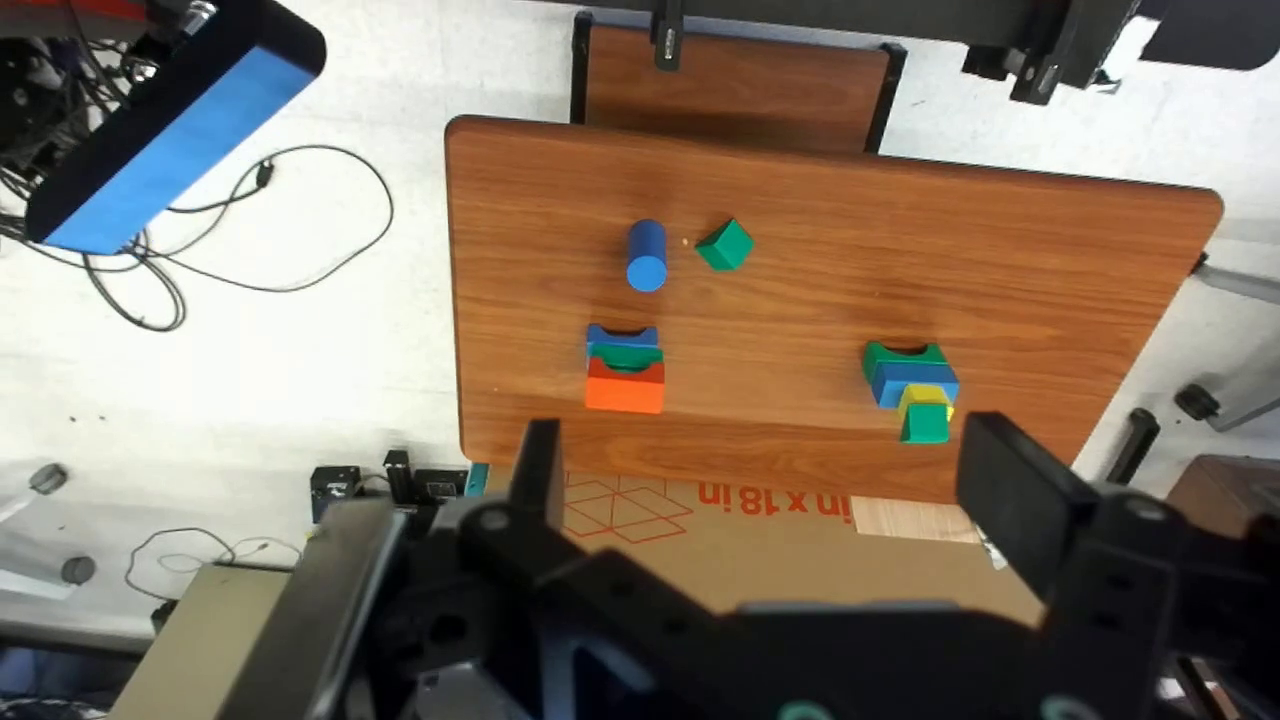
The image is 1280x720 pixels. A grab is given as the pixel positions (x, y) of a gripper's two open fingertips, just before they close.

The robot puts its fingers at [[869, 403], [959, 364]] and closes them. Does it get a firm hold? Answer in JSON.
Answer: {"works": true}

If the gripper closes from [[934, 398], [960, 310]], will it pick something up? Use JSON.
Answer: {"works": false, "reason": "finger_hits_object"}

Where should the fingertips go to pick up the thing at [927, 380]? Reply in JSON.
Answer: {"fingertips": [[864, 394], [963, 391]]}

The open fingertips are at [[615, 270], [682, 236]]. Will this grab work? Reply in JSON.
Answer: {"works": true}

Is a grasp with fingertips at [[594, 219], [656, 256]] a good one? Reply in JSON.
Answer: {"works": false, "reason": "finger_hits_object"}

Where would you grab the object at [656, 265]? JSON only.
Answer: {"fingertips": [[616, 252], [678, 256]]}

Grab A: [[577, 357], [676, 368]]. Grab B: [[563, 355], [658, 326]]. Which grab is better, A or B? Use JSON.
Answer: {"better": "A", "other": "slips"}

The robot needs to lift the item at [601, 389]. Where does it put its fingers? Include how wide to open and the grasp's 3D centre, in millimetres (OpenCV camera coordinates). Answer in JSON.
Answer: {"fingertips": [[580, 382], [668, 353]], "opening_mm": 84, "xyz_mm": [-15, 6, 635]}

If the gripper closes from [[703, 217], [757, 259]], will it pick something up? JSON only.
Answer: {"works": true}

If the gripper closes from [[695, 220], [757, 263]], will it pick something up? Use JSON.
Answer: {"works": true}

